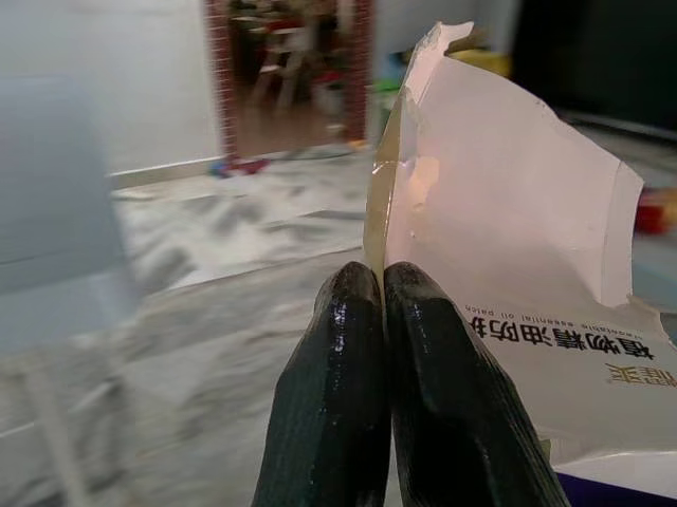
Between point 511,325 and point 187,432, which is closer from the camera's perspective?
point 511,325

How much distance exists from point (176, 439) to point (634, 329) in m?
1.003

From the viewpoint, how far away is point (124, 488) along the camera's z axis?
2.838 feet

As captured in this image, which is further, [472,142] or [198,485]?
[198,485]

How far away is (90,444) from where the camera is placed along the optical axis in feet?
3.077

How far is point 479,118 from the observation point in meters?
0.148

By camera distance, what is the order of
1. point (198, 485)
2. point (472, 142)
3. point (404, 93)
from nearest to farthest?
point (404, 93), point (472, 142), point (198, 485)

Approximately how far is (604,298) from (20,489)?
112.4 cm

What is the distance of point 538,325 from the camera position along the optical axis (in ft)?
0.435

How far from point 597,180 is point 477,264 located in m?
0.070

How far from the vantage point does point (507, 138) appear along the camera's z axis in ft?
0.501

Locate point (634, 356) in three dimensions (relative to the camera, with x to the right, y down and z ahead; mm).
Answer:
(88, 31, 127)

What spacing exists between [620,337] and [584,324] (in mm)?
11

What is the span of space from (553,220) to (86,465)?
42.02 inches

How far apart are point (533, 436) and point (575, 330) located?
0.089 meters

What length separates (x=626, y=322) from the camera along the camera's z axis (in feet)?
0.480

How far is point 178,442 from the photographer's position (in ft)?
3.091

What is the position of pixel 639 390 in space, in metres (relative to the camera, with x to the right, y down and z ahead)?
(0.080, 0.037, 0.114)

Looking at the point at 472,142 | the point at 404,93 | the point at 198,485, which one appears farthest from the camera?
the point at 198,485

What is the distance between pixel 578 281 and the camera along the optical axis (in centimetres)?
16.0

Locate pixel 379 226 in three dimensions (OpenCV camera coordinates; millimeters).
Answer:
(10, -6, 99)

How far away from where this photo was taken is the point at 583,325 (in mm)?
139
